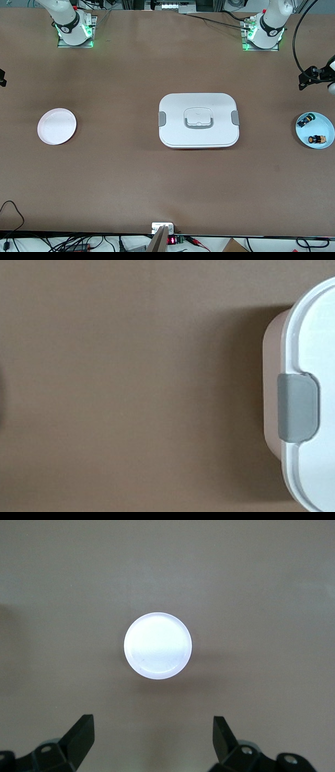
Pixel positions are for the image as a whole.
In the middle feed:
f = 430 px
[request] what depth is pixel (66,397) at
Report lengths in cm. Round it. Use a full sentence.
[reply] Looking through the camera, pixel (66,397) is about 53 cm away.
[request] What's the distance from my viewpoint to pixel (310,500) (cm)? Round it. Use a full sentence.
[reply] The depth of pixel (310,500) is 42 cm.
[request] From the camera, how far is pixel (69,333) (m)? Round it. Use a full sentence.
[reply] From the lens, pixel (69,333) is about 0.52 m away.
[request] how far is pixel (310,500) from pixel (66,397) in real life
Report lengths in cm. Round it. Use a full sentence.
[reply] From pixel (66,397) to pixel (310,500) it is 30 cm.
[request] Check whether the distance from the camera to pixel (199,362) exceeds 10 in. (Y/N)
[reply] Y.
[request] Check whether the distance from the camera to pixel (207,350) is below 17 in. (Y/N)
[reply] N.
